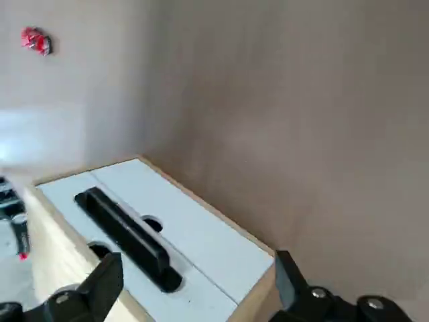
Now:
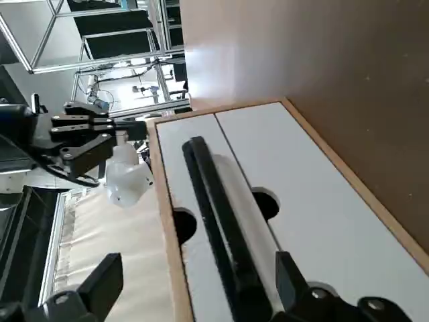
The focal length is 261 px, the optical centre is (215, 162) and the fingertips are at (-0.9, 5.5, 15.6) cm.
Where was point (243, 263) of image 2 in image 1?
[162, 251]
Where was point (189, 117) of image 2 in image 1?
[68, 176]
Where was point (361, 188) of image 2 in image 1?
[206, 205]
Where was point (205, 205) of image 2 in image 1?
[115, 232]
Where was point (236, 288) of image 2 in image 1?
[159, 270]
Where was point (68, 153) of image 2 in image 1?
out of view
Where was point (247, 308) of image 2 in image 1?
[169, 278]
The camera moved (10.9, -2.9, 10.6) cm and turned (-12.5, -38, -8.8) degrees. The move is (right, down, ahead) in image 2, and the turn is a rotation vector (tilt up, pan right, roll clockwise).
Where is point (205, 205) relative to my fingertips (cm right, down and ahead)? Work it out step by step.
In image 1: (115, 232)
Lens distortion: small
Corrected for the turn = (115, 232) rotated by (12.5, 38, 8.8) degrees = (291, 169)
Disparity in x = 291 - 205 = 86 px
Pixels from centre = 291 - 215 = 76 px
Depth = (focal length * move right - pixels from centre * move ahead) / disparity = (261 * 10.9 - 76 * 10.6) / 86 = (2844.9 - 805.6) / 86 = 2039.3 / 86 = 23.7 cm
Right of the camera = (x - centre x) * depth / focal length = (205 - 215) * 23.7 / 261 = -0.9 cm
Down from the camera = (y - centre y) * depth / focal length = (205 - 162) * 23.7 / 261 = 3.9 cm
From the fingertips = (right, down, depth) - fingertips = (-0.9, 3.9, 23.7) - (-0.9, 5.5, 15.6) = (0.0, -1.6, 8.1) cm
If I closed now, would that point be between the fingertips? no
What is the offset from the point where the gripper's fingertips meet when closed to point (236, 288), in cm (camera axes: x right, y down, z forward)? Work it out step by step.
In image 1: (159, 270)
Lens distortion: small
Corrected for the turn = (159, 270) rotated by (12.5, 38, 8.8) degrees = (327, 215)
Disparity in x = 327 - 236 = 91 px
Pixels from centre = 327 - 215 = 112 px
Depth = (focal length * move right - pixels from centre * move ahead) / disparity = (261 * 10.9 - 112 * 10.6) / 91 = (2844.9 - 1187.2) / 91 = 1657.7 / 91 = 18.2 cm
Right of the camera: about 1.5 cm
Down from the camera: about 8.9 cm
From the fingertips = (right, down, depth) - fingertips = (1.5, 8.9, 18.2) - (-0.9, 5.5, 15.6) = (2.4, 3.4, 2.6) cm
If I closed now, would that point be between the fingertips? no
